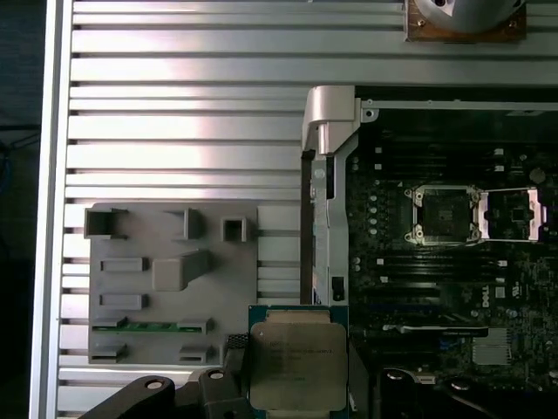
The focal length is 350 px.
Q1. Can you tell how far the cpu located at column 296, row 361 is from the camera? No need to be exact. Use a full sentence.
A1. The cpu located at column 296, row 361 appears at a camera distance of 15 cm.

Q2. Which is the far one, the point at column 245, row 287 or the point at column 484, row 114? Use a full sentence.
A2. As for the point at column 245, row 287 and the point at column 484, row 114, the farther away is the point at column 245, row 287.

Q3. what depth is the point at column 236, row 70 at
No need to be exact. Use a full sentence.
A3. The camera is separated from the point at column 236, row 70 by 46 cm.

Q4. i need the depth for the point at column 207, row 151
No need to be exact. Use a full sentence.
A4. The image puts the point at column 207, row 151 at a depth of 46 cm.

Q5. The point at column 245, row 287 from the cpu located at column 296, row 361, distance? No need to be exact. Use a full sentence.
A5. In the real scene, the point at column 245, row 287 and the cpu located at column 296, row 361 are separated by 30 cm, point to point.

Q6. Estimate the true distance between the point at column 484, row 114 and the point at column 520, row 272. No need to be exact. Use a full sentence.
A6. The segment joining the point at column 484, row 114 and the point at column 520, row 272 has a length of 23 cm.

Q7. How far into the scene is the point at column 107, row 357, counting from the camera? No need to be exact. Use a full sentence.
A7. The distance from the camera to the point at column 107, row 357 comes out to 42 cm.

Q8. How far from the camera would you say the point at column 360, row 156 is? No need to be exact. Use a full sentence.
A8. The distance from the camera to the point at column 360, row 156 comes out to 43 cm.

